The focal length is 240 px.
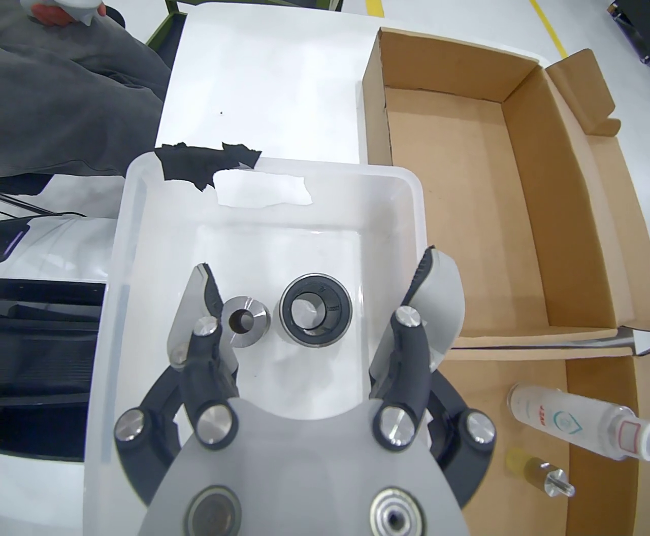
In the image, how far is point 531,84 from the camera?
27.9cm

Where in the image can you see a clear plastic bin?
(407,194)

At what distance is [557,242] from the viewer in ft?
0.828

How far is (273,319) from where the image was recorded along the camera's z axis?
0.232m

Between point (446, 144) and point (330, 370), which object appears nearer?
point (330, 370)

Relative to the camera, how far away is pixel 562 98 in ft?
0.955

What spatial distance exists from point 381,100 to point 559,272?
26.7 centimetres

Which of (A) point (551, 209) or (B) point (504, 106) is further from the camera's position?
(B) point (504, 106)

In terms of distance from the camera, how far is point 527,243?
27.8 cm

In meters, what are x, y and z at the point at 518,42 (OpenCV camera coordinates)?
(1.284, -1.382, 1.384)

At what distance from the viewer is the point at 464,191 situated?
0.934 feet

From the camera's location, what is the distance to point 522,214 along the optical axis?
0.940ft

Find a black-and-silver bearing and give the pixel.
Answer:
(315, 317)

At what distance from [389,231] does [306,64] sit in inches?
10.44

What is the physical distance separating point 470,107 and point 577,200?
0.587ft

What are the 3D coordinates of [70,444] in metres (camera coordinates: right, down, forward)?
(-0.459, 0.346, 0.399)

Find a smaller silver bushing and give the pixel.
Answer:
[245,320]

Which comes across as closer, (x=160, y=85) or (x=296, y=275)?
(x=296, y=275)

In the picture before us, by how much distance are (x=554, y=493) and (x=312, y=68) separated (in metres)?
0.512

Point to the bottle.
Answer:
(573, 422)

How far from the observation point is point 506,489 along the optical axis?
21.4 centimetres
